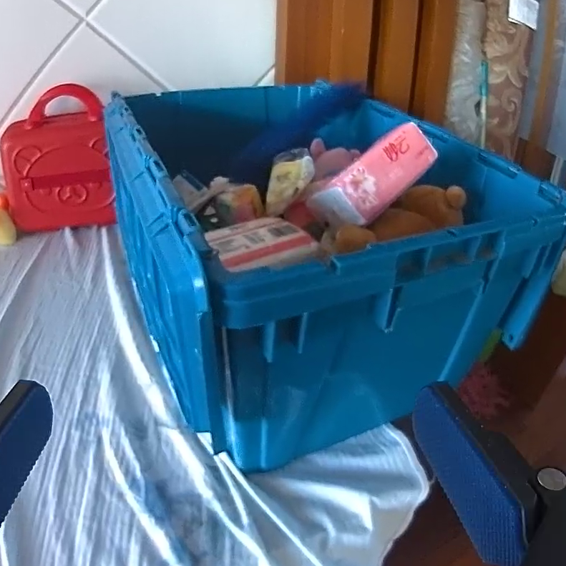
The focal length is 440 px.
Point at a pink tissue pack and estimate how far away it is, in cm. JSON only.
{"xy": [375, 174], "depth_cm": 37.3}
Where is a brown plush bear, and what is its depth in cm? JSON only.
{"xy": [421, 211], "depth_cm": 43.5}
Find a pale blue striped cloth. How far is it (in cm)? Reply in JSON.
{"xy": [71, 411], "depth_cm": 50.6}
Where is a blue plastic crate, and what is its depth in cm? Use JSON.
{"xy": [313, 331], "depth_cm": 29.7}
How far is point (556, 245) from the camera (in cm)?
36.9
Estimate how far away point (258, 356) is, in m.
0.294
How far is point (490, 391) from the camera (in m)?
1.345
